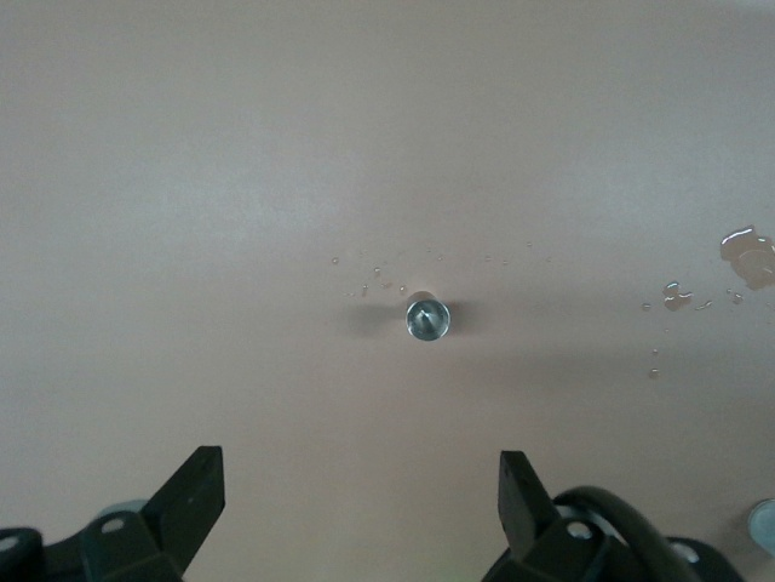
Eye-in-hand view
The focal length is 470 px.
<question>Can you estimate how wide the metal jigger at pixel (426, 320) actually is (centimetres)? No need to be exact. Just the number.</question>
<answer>6</answer>
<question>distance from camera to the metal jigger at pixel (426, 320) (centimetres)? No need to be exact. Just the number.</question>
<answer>59</answer>
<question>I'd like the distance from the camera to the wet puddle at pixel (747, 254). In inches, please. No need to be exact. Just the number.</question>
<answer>24</answer>
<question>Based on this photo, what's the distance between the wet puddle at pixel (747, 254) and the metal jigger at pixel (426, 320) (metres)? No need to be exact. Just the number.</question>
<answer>0.44</answer>
